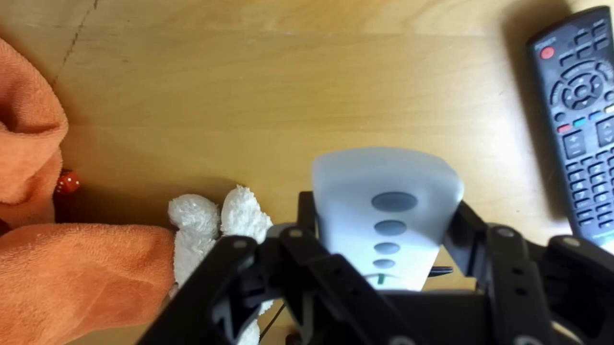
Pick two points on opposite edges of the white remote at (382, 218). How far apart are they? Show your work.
True span ≈ 5.5 cm
Endpoints: (318, 216), (450, 221)
Span in the image = √((450 − 318)² + (221 − 216)²) = 132 px
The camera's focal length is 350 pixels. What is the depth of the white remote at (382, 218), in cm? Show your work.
Distance = focal length × true span ÷ span in the image = 350 × 5.5 ÷ 132 = 14.6 cm
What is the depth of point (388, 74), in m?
0.266
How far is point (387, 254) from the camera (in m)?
0.161
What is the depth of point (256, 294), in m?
0.116
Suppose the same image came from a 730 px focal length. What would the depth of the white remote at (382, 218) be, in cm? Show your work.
Distance = focal length × true span ÷ span in the image = 730 × 5.5 ÷ 132 = 30.4 cm
